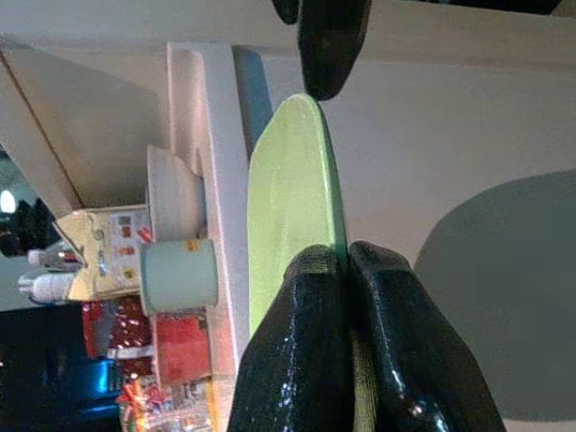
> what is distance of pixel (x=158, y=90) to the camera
approx. 565 mm
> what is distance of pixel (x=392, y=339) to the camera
approx. 63 mm
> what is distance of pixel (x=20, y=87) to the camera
approx. 522 mm
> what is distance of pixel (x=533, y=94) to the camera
approx. 622 mm
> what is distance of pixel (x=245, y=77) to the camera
approx. 508 mm
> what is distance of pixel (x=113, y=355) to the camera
approx. 775 mm
